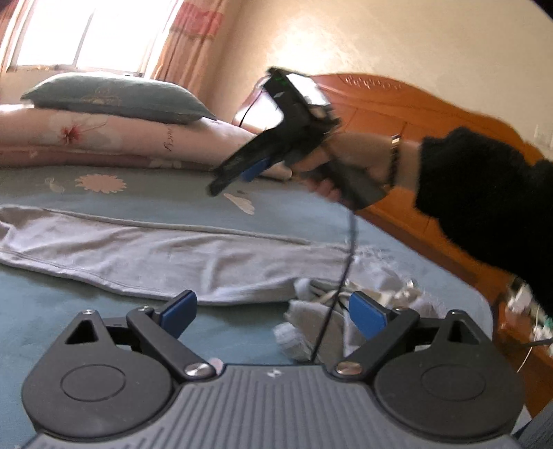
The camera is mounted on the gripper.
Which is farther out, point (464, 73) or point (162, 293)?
point (464, 73)
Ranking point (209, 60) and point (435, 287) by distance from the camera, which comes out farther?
point (209, 60)
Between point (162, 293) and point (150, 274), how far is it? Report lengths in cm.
4.3
